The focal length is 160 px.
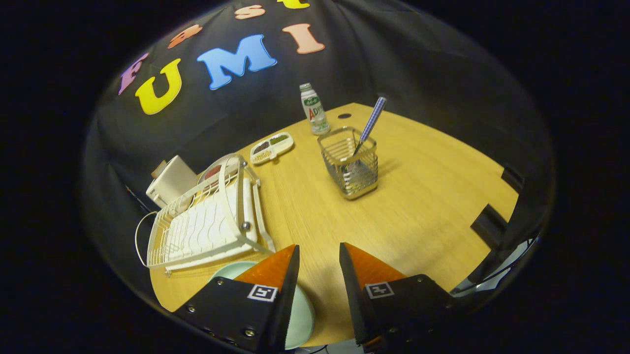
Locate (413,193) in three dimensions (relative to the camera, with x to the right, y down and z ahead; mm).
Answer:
(173, 21, 259)

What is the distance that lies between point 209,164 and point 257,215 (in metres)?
0.660

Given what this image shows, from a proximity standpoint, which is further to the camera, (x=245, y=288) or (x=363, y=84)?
(x=363, y=84)

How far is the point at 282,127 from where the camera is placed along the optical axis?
0.810 metres

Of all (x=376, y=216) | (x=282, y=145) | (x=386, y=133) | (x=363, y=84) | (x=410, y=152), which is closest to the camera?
(x=376, y=216)

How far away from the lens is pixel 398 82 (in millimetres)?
671

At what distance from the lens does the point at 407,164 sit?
317mm

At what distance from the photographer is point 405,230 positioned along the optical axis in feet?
0.695

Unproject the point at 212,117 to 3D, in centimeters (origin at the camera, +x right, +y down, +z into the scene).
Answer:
(-52.4, -37.5, 60.3)

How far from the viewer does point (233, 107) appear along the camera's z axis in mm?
629

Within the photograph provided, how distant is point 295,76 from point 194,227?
34.84 inches

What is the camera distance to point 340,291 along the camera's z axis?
0.168 metres

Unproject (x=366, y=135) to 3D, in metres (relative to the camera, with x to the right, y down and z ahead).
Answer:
(0.073, -0.084, 0.231)

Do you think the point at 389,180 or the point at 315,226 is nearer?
the point at 315,226

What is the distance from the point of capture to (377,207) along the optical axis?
26.3 centimetres

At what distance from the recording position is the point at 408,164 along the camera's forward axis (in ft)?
1.039

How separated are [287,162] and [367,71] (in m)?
0.920

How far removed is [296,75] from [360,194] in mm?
799

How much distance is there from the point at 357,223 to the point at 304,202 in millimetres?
122

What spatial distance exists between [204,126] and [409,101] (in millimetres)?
1121

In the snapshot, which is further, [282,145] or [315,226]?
[282,145]

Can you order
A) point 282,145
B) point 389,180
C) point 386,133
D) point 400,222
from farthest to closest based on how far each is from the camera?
point 282,145 → point 386,133 → point 389,180 → point 400,222

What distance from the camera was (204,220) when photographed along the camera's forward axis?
353 millimetres
